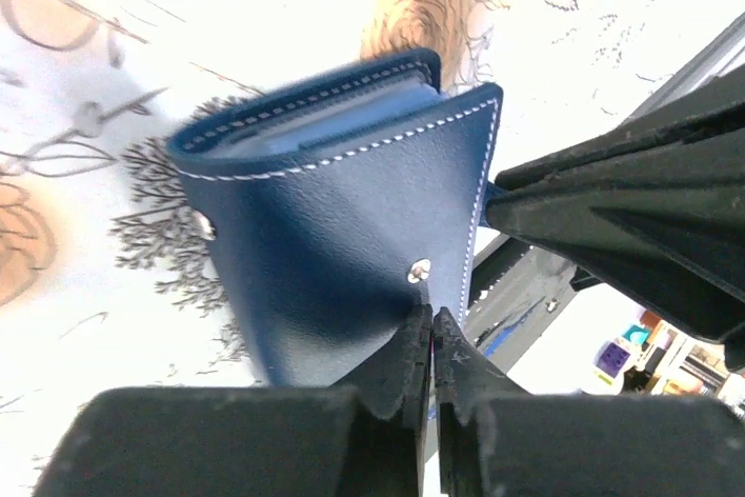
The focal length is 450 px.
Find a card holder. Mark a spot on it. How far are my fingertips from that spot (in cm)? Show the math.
Where the fingertips would meet: pixel (430, 314), depth ~ 14.9 cm
Card holder: pixel (334, 171), depth ~ 9.5 cm
Forward = object depth - fingertip depth = 9.5 - 14.9 = -5.4 cm
Right of the fingertips ~ -1.9 cm
Down from the fingertips ~ -3.7 cm
Straight-line distance = sqrt(forward**2 + right**2 + down**2) = sqrt((-5.4)**2 + (-1.9)**2 + (-3.7)**2) = 6.8 cm
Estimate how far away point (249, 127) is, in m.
0.093
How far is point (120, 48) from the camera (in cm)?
7.5
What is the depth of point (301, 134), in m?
0.095
